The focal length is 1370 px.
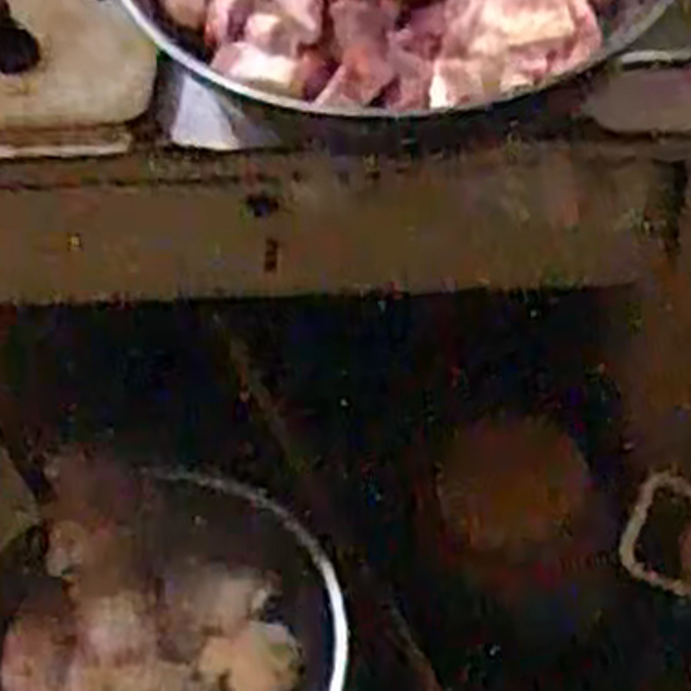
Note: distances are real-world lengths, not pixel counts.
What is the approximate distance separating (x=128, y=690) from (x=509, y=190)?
0.475 meters

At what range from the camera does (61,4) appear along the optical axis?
79.1 cm

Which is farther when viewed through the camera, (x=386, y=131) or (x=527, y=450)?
(x=527, y=450)

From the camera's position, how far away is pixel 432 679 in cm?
111.3

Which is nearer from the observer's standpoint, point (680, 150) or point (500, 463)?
point (680, 150)

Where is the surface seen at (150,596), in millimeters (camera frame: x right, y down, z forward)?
(-147, 191, 1082)

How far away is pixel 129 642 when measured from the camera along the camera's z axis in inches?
42.67

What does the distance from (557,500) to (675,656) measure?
156 millimetres

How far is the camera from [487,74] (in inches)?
29.38

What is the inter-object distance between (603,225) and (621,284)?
71mm

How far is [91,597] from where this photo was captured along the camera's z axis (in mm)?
1086

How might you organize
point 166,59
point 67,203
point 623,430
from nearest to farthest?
point 166,59
point 67,203
point 623,430

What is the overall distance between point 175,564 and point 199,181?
0.379 metres

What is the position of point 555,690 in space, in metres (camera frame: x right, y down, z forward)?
(0.167, 0.274, 1.085)

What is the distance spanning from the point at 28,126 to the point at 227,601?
1.399ft

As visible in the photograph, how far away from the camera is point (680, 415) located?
974mm

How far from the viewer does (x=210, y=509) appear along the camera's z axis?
1071 mm

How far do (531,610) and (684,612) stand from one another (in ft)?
0.397

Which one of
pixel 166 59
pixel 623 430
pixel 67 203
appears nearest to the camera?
pixel 166 59

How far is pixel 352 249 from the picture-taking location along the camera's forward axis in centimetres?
85.6

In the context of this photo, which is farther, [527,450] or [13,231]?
[527,450]

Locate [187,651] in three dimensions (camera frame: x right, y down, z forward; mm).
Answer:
(-119, 233, 1078)

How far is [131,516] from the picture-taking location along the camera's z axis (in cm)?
107.4
